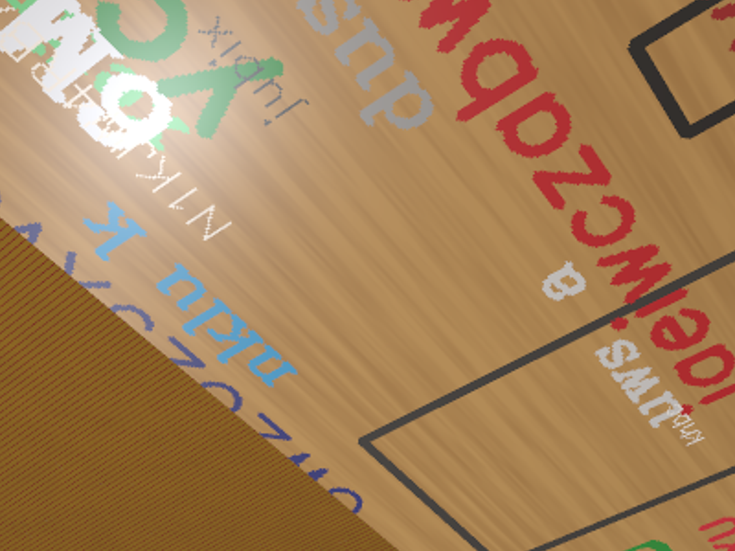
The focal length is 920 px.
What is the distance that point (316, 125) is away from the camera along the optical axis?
0.22 meters

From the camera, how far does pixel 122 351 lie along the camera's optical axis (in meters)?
1.53

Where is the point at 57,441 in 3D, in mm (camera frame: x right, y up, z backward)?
(-543, -294, -1675)

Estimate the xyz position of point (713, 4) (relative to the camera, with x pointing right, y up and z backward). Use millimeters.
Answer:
(76, 59, -198)

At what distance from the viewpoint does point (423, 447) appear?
0.948ft

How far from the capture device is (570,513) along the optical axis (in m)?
0.30

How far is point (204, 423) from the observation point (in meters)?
1.62

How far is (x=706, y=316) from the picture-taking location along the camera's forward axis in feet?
0.82

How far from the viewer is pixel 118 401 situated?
5.260 feet

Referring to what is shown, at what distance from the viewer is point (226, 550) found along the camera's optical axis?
6.044ft

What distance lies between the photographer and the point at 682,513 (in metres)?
0.30
